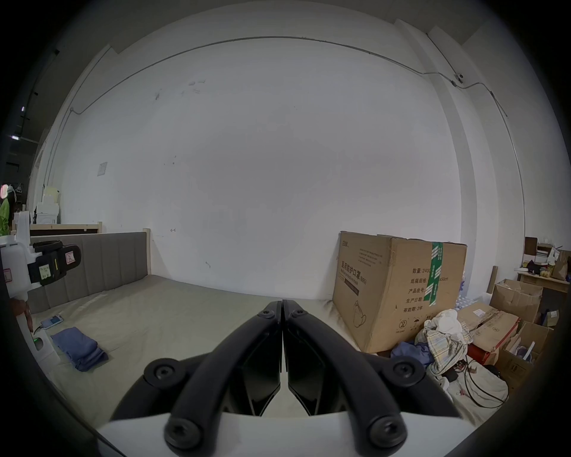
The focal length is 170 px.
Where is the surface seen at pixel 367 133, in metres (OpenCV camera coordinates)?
(0.661, -0.770, 1.119)

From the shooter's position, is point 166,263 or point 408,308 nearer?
point 408,308

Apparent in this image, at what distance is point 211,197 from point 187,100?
3.543 ft

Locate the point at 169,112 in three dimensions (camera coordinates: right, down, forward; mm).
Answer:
(-1130, -1130, 1122)

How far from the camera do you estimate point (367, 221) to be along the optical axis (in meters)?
1.14

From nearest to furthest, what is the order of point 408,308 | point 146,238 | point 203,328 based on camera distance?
point 408,308, point 203,328, point 146,238

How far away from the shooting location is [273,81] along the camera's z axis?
3.669 feet

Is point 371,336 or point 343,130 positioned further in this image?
point 343,130

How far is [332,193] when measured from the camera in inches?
44.67

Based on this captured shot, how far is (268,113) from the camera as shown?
112.4 centimetres

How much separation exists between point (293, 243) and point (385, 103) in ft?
5.07

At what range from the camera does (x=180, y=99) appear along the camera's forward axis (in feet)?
3.67

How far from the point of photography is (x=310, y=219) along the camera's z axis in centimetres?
114.0

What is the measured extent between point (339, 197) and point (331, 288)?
25.82 inches

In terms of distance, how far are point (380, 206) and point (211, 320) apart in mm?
1315

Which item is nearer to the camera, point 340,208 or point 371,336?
point 371,336

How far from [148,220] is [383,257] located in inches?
65.36

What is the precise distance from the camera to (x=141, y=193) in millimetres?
1135

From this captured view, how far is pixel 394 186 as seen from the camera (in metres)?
1.13

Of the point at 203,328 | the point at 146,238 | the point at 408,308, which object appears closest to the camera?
the point at 408,308

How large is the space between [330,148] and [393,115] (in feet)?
2.61

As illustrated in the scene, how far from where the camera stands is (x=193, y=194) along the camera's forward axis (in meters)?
1.14

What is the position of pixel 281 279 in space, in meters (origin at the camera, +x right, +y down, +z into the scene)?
(-0.028, 0.355, 1.146)
